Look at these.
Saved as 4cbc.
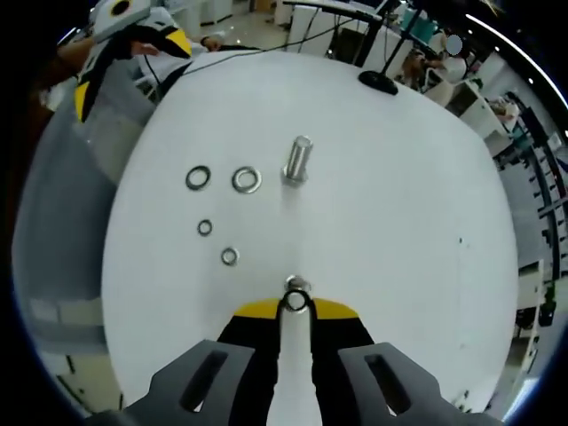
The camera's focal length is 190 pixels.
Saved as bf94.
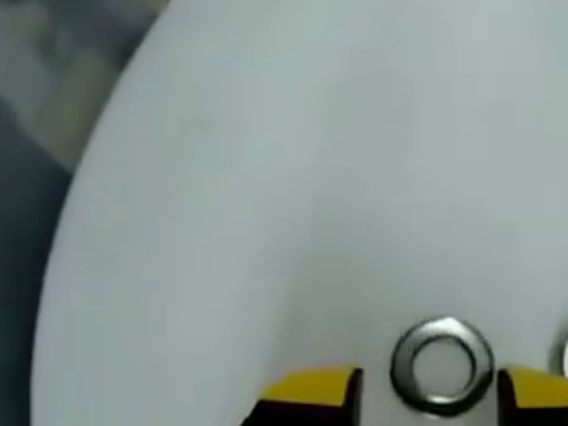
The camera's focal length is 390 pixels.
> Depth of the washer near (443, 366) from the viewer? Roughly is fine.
116 millimetres
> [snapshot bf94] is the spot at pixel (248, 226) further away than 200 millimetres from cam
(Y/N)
N
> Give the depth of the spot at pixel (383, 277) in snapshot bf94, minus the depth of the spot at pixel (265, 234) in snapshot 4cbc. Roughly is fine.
-69 millimetres
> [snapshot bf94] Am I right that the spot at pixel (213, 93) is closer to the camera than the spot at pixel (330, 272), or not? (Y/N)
N
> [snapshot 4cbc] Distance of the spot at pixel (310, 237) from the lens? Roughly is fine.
207 millimetres
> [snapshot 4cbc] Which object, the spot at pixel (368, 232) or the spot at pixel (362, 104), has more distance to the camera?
The spot at pixel (362, 104)
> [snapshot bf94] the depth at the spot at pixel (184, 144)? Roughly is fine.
180 millimetres
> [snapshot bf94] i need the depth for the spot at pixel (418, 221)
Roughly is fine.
135 millimetres
